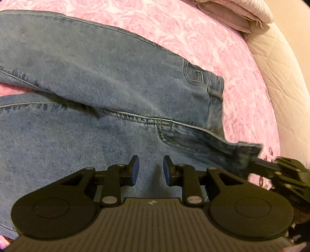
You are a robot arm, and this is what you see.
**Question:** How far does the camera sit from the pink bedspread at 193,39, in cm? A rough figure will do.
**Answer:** 36

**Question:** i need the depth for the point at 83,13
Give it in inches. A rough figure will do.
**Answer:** 9

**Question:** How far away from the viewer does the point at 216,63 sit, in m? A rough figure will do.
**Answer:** 0.38

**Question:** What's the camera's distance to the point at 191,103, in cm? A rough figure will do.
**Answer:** 26

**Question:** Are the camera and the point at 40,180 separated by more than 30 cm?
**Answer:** no

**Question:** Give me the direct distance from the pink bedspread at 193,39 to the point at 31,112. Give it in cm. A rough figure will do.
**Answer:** 44

